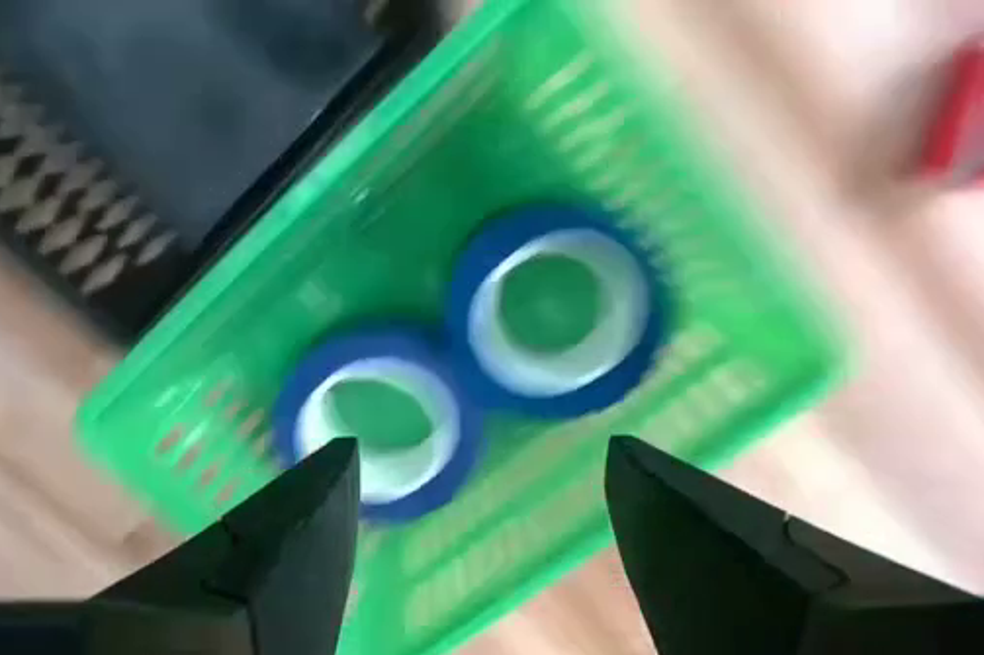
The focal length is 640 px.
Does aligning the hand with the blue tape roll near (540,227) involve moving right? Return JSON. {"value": true}
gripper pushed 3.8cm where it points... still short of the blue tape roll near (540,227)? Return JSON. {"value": true}
